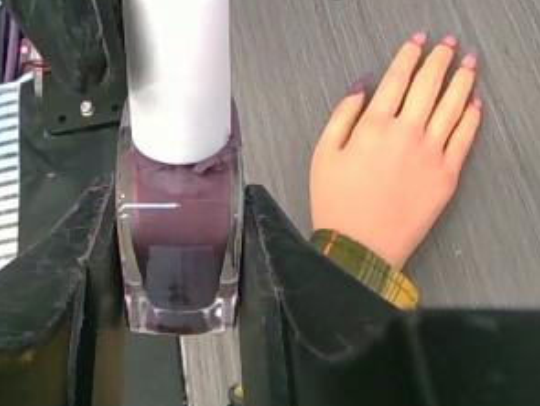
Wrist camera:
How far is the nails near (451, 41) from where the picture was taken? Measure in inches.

19 inches.

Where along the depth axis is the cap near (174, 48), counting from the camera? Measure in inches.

4 inches.

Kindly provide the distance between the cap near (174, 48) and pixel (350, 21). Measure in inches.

17 inches.

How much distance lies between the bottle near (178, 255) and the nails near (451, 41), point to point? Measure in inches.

16 inches.

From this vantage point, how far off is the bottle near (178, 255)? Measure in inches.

4 inches.

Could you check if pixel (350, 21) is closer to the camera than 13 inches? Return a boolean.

False

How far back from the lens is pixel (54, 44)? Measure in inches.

4 inches.

